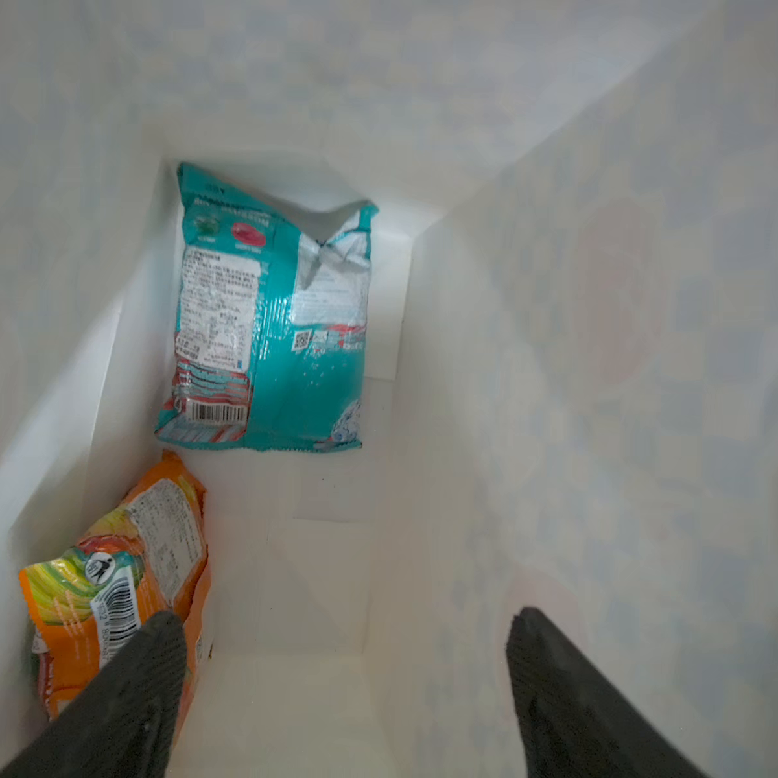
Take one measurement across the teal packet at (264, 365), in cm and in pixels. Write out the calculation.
Actual size ≈ 13.5 cm
Edge pixels: (257, 449), (277, 210)
Apparent size = √((277 - 257)² + (449 - 210)²) = 240 px
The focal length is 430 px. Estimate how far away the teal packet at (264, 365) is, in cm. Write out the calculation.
Distance = focal length · actual size / apparent size = 430 · 13.5 / 240 = 24.2 cm
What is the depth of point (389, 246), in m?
0.283
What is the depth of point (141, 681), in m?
0.075
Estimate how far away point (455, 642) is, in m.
0.210
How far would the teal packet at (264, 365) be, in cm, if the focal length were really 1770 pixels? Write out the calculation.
Distance = focal length · actual size / apparent size = 1770 · 13.5 / 240 = 99.6 cm
